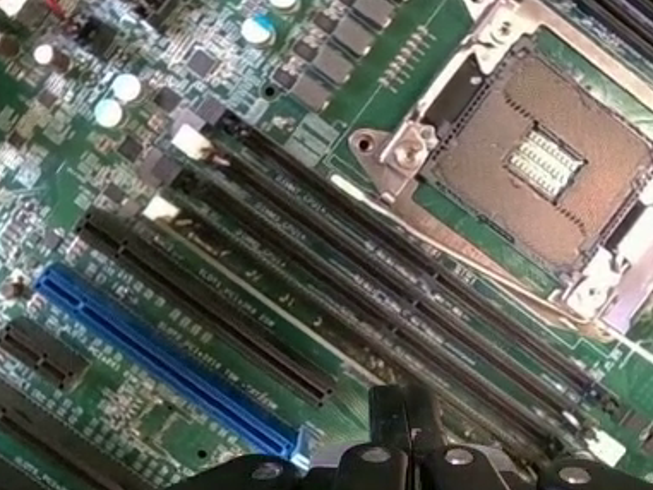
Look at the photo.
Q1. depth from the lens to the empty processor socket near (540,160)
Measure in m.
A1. Around 0.205 metres.

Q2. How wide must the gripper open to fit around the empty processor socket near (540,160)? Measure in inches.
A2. I'd put it at 2.3 inches.

